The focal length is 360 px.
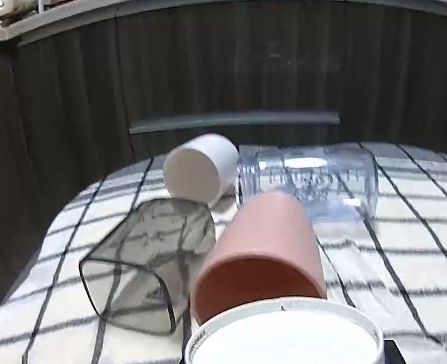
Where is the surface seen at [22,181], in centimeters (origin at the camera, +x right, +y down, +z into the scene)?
(-65.8, -3.7, 102.9)

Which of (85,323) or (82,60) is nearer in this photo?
(85,323)

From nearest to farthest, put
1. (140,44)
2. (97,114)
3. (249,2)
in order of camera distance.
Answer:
(249,2) < (140,44) < (97,114)

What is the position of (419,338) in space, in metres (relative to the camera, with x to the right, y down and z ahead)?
(0.121, 0.094, 0.178)

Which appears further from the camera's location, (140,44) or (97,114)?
(97,114)

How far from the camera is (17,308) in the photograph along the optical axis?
249 mm

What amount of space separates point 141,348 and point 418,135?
95.9 cm

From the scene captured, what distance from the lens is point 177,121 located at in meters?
0.98

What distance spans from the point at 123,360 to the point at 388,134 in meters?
0.93

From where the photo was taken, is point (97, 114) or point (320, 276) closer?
point (320, 276)

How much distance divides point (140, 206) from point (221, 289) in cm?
11.2

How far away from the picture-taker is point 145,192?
1.373 feet

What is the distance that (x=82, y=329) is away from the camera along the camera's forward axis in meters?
0.22

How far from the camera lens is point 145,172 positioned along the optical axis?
1.574 feet

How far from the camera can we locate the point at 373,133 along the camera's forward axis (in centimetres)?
92.7

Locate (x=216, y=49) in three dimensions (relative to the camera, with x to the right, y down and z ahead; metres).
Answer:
(-0.030, -0.348, 0.891)

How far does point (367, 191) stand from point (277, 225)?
0.13m

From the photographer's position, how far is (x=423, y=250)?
26.5 centimetres

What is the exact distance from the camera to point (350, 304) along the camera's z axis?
21.8cm

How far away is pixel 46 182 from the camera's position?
1.11 metres

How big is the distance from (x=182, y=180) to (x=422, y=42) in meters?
0.81

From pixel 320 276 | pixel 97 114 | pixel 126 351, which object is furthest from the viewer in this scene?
pixel 97 114

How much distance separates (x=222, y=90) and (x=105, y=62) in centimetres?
34.5
